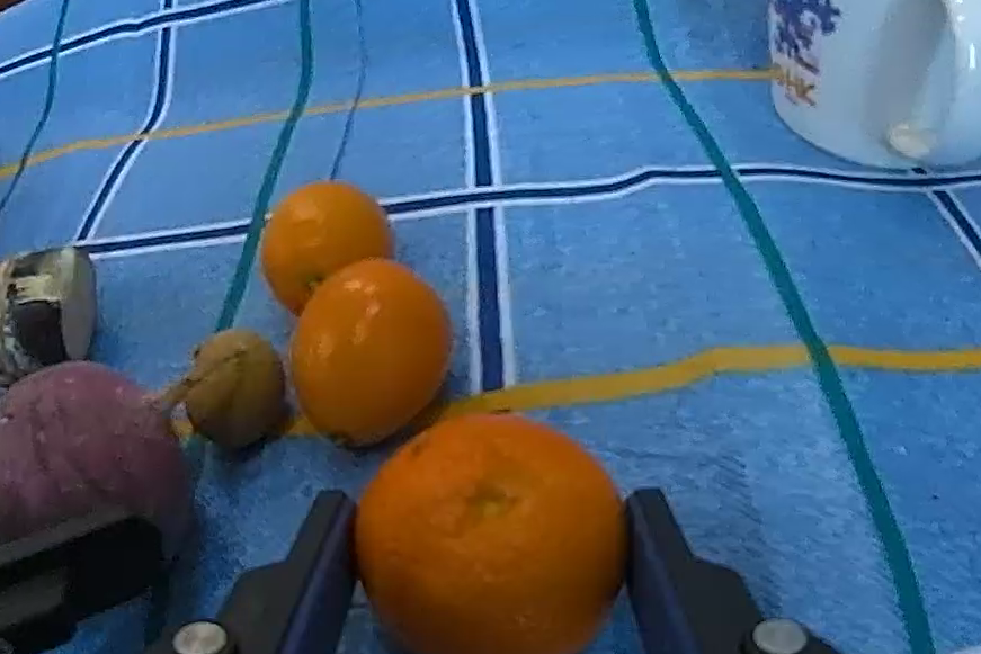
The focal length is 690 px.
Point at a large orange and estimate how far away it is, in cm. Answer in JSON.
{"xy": [491, 540], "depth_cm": 10.0}
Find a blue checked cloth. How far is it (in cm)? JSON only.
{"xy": [844, 262], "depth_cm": 17.2}
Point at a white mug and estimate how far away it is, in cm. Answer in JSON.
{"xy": [889, 9], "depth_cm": 16.4}
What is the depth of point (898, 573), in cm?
11.0
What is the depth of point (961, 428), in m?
0.133
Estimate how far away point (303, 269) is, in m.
0.168
